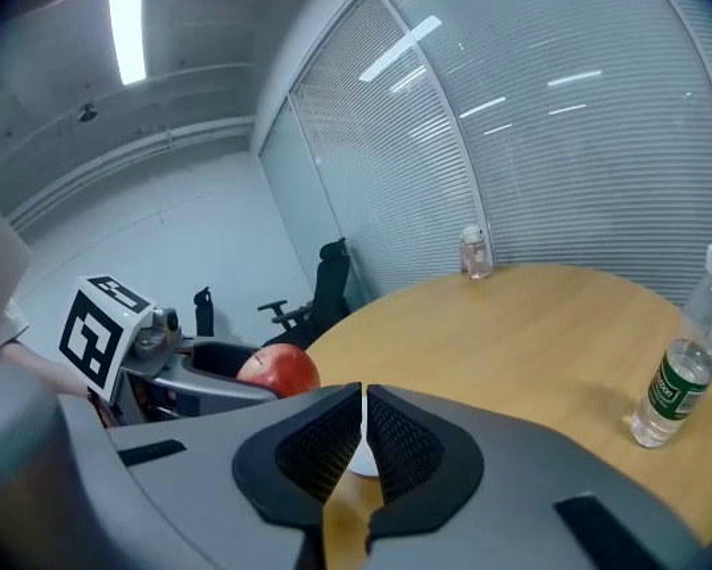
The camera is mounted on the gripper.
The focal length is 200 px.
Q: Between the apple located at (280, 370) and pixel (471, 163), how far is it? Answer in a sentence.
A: I get 946 mm.
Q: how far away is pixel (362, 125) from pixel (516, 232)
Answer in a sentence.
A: I get 994 mm.
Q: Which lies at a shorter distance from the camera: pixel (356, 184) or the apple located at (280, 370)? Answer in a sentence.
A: Pretty sure it's the apple located at (280, 370).
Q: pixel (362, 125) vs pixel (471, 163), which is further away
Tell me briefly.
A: Probably pixel (362, 125).
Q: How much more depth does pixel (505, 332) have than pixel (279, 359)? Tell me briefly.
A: 187 mm behind.
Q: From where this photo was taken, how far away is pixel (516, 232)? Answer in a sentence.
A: The depth is 665 mm.
